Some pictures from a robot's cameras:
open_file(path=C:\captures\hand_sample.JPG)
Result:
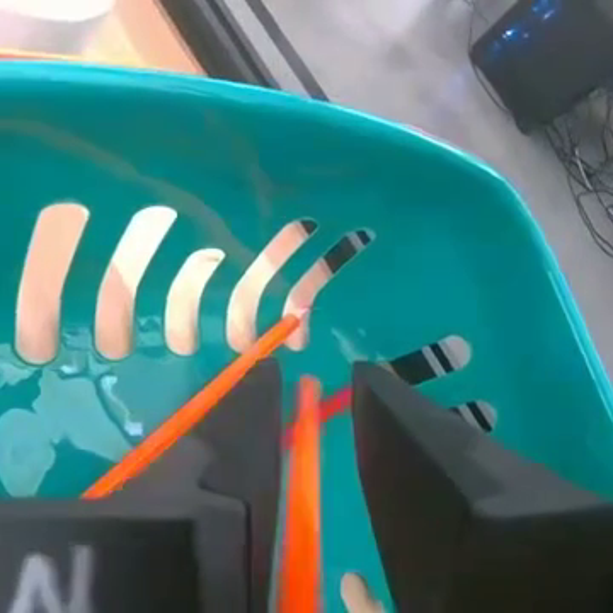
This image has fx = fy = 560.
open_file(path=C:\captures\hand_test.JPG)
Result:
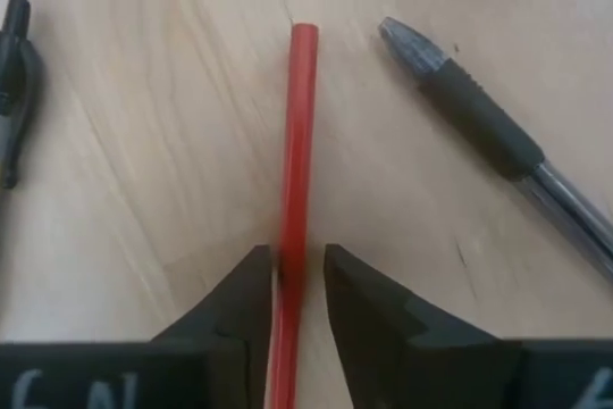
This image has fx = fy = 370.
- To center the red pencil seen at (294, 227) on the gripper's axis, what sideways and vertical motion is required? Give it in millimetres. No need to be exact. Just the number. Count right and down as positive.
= [-3, -13]
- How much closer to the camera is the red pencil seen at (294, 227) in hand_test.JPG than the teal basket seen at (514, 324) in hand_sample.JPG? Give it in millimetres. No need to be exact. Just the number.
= 102
